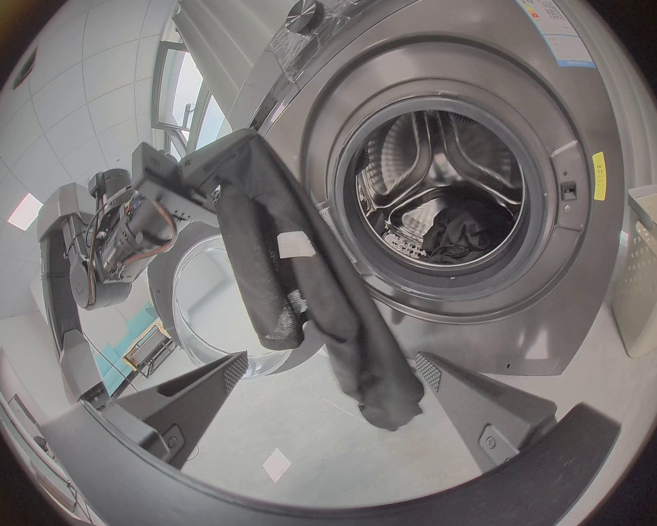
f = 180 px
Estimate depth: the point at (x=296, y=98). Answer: From where the picture was taken, the point at (x=296, y=98) is about 21.7 cm away.
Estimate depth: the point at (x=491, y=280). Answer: From where the picture was taken, the point at (x=491, y=280) is about 22.7 cm away.
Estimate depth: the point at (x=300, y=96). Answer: From where the picture was taken, the point at (x=300, y=96) is about 21.2 cm away.
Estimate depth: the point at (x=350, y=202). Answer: From where the picture was taken, the point at (x=350, y=202) is about 33.4 cm away.
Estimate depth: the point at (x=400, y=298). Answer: From where the picture was taken, the point at (x=400, y=298) is about 37.7 cm away.
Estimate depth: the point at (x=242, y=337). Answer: From where the picture was taken, the point at (x=242, y=337) is about 37.5 cm away.
